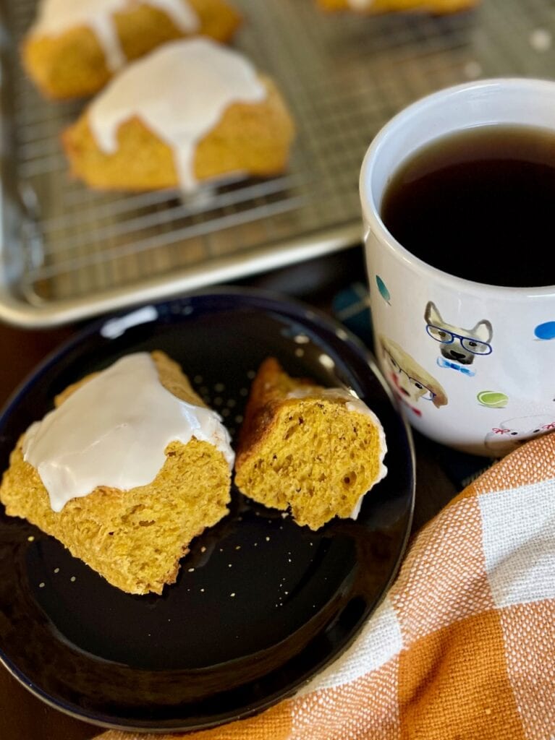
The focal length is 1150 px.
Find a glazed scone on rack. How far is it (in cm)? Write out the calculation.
Pixel: (181, 123)
Edges: (65, 143), (283, 102)
Size in pixels = √((283 − 65)² + (143 − 102)²) = 222 px
True size ≈ 9.5 cm
Depth = focal length × true size ÷ size in pixels = 1150 × 9.5 ÷ 222 = 49.2 cm
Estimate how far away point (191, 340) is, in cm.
42.8
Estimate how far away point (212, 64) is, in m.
0.493
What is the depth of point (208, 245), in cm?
49.5
